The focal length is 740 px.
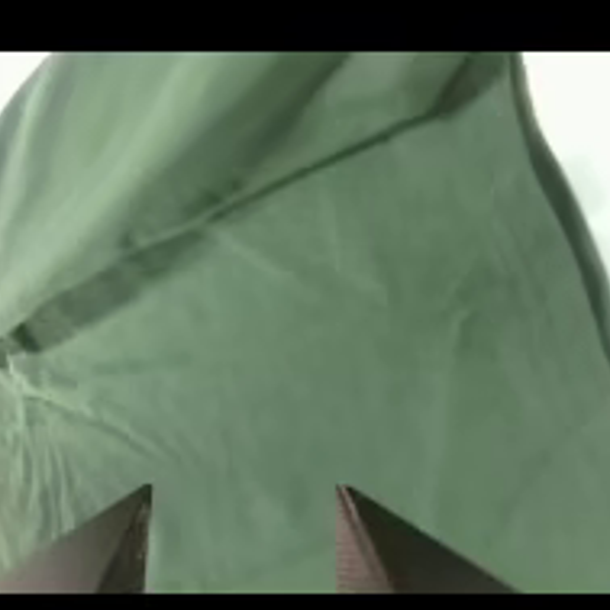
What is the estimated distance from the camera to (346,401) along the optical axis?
28.3 cm

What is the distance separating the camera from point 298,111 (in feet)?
0.927

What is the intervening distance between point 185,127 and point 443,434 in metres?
0.163

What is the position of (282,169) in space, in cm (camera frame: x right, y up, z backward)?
(-0.9, 5.3, -29.4)

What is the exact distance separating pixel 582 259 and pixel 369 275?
7.5 centimetres

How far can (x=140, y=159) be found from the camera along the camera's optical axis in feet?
1.093

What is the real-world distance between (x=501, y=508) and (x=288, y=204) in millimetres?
137

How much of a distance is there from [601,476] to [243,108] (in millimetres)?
183

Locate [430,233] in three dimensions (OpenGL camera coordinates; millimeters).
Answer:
(41, 23, -252)

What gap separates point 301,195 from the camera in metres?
0.290

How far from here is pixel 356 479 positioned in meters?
0.284

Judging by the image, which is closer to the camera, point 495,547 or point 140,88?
point 495,547

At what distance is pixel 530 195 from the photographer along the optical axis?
0.229m

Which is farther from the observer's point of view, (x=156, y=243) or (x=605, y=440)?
(x=156, y=243)

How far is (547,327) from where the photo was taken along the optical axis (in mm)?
231

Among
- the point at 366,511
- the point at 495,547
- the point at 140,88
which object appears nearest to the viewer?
the point at 366,511

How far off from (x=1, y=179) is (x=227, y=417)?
0.202 meters

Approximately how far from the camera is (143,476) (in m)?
0.348

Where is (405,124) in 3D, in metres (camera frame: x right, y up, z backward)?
(0.033, 0.060, -0.255)

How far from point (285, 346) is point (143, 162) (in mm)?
109

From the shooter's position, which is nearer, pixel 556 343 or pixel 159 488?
pixel 556 343

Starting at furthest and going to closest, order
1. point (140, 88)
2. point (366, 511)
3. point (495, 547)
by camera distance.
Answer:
1. point (140, 88)
2. point (495, 547)
3. point (366, 511)

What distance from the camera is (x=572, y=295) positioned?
0.224 meters
